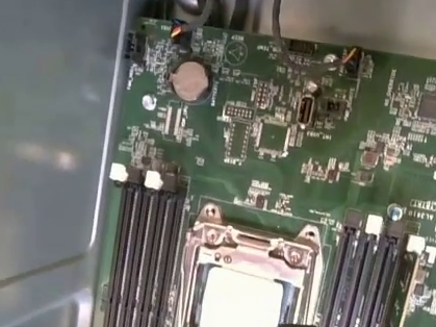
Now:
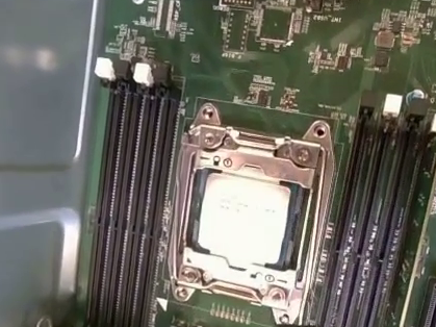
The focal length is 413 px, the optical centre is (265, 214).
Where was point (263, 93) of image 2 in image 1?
[261, 196]
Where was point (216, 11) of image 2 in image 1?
[220, 122]
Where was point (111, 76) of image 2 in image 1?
[124, 179]
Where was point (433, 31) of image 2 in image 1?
[412, 153]
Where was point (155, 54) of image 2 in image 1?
[163, 155]
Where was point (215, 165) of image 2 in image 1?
[216, 260]
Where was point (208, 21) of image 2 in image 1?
[212, 129]
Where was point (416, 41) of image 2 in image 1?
[397, 160]
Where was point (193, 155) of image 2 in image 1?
[196, 248]
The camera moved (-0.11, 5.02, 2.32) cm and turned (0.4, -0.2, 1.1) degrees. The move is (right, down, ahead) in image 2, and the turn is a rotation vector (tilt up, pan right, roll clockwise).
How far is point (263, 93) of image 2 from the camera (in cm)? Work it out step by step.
Match in image 1: (261, 196)
Lens distortion: small
Corrected for the turn = (261, 196) rotated by (-0.4, 0.2, -1.1) degrees = (262, 199)
Shift in y = 199 − 93 = 106 px
Pixels from centre = 199 − 214 = -15 px
Depth = (focal length × move down − pixels from centre × move ahead) ÷ shift = (413 × 5.02 − (-15) × 2.32) ÷ 106 = (2073.26 − (-34.8)) ÷ 106 = 2108.06 ÷ 106 = 19.9 cm
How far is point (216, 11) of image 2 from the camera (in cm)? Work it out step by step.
Match in image 1: (220, 122)
Lens distortion: small
Corrected for the turn = (220, 122) rotated by (-0.4, 0.2, -1.1) degrees = (220, 126)
Shift in y = 126 − 11 = 115 px
Pixels from centre = 126 − 214 = -88 px
Depth = (focal length × move down − pixels from centre × move ahead) ÷ shift = (413 × 5.02 − (-88) × 2.32) ÷ 115 = (2073.26 − (-204.16)) ÷ 115 = 2277.42 ÷ 115 = 19.8 cm
